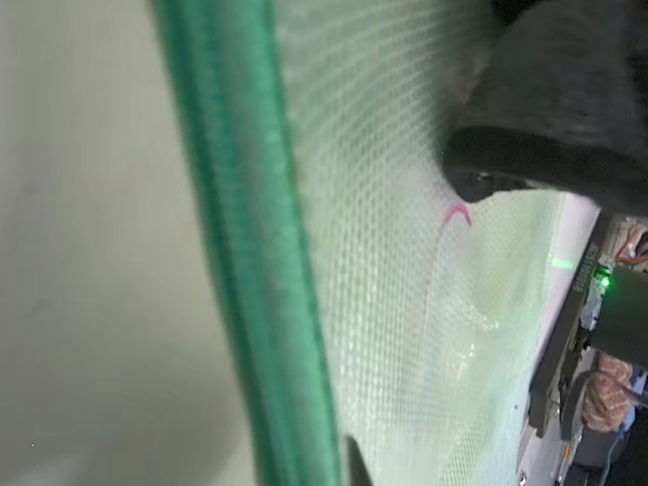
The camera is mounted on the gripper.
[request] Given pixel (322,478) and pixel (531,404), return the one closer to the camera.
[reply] Pixel (322,478) is the nearer one.
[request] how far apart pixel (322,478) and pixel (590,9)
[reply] Approximately 10.6cm.
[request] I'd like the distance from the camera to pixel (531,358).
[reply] 34.2cm.
